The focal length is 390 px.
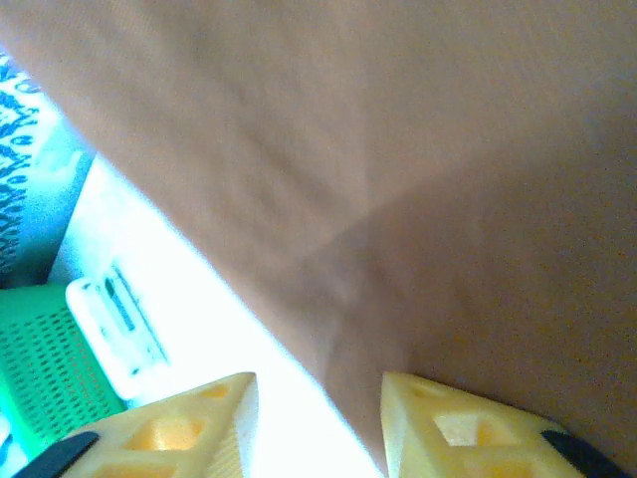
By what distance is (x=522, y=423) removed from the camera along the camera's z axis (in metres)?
0.066

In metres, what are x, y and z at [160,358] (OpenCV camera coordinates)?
(-0.128, 0.094, 0.317)

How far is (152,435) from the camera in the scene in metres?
0.070

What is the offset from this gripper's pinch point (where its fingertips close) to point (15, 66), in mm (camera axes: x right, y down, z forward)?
(-170, -134, 124)

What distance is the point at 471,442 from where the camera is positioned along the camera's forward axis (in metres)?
0.073

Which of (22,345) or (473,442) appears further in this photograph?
(22,345)

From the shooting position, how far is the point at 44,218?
0.401 m

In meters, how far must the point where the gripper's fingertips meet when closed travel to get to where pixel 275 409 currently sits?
0.148

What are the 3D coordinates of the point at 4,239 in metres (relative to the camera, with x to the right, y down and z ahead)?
(-0.333, -0.004, 0.411)

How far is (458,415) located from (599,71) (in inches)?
2.46

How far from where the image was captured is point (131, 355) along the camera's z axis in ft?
1.004

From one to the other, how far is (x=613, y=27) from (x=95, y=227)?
0.382m

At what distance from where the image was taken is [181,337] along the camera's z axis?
0.942 feet

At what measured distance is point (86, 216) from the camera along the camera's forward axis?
0.359 meters

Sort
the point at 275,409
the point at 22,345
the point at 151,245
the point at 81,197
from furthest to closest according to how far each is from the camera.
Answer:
1. the point at 22,345
2. the point at 81,197
3. the point at 151,245
4. the point at 275,409

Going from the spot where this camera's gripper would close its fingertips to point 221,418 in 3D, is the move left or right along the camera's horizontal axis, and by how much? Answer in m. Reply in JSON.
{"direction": "left", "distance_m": 0.018}

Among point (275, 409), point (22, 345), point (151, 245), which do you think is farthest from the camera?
point (22, 345)

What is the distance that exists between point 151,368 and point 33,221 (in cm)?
22.0

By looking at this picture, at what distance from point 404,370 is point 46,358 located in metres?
0.443

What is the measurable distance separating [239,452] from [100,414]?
1.435 feet

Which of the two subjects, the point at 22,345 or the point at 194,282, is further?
the point at 22,345

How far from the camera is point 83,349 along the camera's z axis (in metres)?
0.433

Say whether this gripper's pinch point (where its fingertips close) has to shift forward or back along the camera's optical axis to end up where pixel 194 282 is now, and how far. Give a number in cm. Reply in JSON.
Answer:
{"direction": "forward", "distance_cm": 15.7}

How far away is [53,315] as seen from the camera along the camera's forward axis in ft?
1.392

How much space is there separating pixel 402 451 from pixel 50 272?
1.874ft

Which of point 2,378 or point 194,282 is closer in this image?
point 194,282

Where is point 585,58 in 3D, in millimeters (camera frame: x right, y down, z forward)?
(43, -30, 62)
